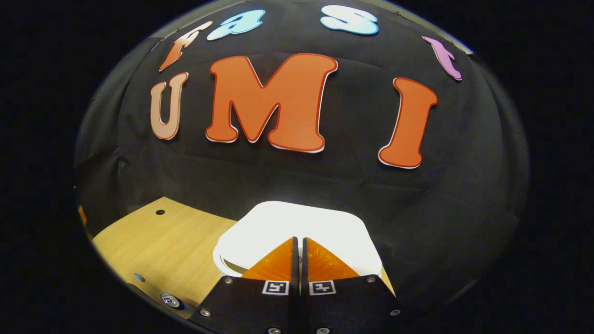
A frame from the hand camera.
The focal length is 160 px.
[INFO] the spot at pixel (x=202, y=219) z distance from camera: 513 millimeters.
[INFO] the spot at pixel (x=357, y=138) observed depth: 353 millimeters.
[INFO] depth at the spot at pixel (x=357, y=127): 342 millimeters.
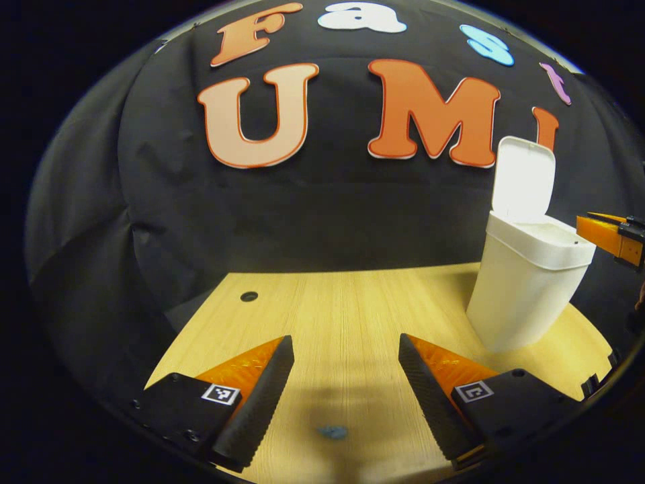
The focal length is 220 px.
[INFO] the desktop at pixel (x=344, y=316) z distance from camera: 464 millimeters.
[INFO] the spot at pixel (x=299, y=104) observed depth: 419 millimeters.
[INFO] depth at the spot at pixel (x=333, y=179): 510 millimeters.
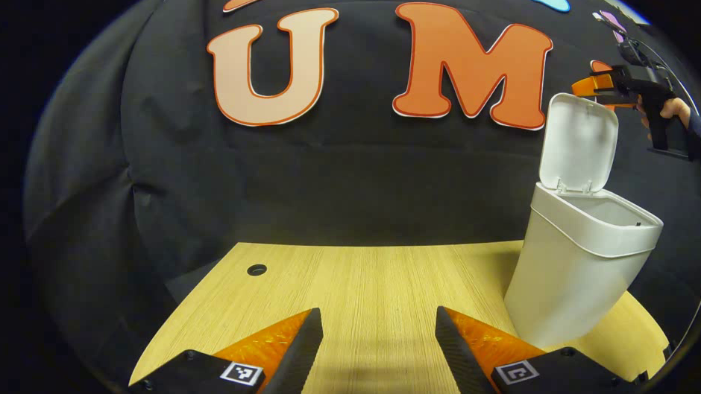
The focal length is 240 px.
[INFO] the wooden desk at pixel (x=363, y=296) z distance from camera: 439 millimeters.
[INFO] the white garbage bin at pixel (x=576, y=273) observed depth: 182 millimeters.
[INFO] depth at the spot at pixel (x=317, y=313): 142 millimeters.
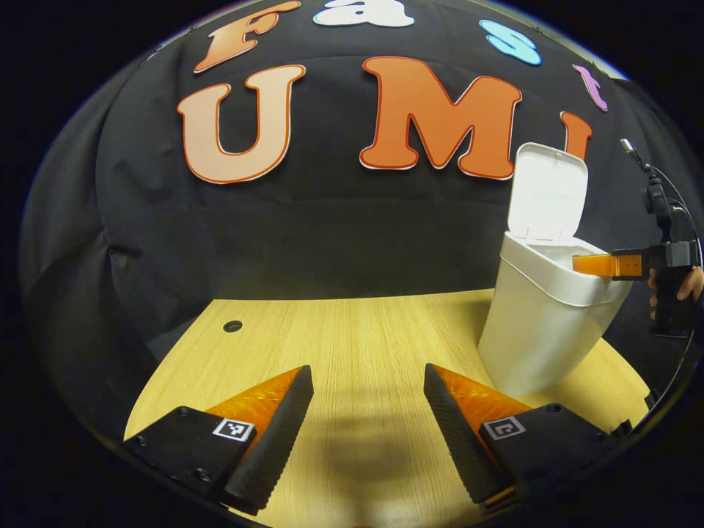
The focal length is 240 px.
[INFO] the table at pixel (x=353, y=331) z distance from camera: 499 millimeters.
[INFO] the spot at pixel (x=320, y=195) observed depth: 454 millimeters.
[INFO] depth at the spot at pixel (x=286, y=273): 556 millimeters.
